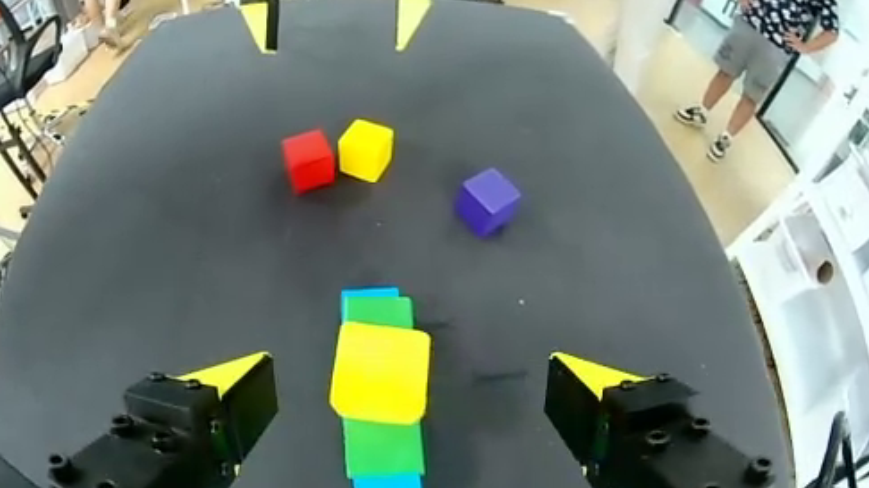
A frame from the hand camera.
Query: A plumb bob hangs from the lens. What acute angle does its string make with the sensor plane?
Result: About 56 degrees
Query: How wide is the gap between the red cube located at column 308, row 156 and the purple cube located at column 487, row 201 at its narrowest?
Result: About 3.5in
